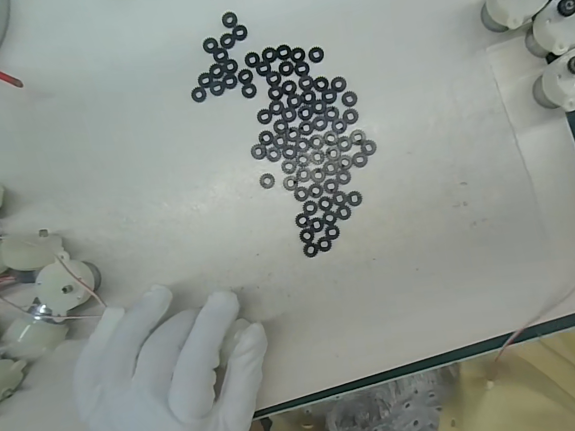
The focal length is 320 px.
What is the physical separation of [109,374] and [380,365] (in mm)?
172

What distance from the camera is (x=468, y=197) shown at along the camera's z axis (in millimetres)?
221

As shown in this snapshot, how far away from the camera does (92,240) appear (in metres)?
0.238

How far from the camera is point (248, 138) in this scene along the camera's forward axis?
0.754 feet

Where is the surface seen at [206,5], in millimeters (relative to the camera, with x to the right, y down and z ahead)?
(-58, -152, 232)

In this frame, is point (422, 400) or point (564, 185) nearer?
point (564, 185)

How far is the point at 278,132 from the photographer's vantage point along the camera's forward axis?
8.99 inches

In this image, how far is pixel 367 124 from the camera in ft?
0.737

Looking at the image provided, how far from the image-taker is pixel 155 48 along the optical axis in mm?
237

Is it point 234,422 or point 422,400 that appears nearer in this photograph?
point 234,422

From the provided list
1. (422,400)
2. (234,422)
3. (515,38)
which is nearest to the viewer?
(234,422)

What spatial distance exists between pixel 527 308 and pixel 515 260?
3.3cm

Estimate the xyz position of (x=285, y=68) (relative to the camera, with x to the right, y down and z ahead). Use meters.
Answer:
(-0.001, -0.104, 0.228)

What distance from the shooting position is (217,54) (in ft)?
0.757

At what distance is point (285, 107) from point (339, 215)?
0.279 feet

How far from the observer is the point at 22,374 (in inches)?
9.26

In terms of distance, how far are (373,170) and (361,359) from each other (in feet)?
0.434

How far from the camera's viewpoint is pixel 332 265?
0.746 feet

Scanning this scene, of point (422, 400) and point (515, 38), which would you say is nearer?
point (515, 38)

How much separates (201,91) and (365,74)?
11.7 centimetres

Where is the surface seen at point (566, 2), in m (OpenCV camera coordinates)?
(0.163, -0.124, 0.188)

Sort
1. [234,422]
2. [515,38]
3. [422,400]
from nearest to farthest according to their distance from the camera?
1. [234,422]
2. [515,38]
3. [422,400]

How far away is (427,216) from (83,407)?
247 millimetres
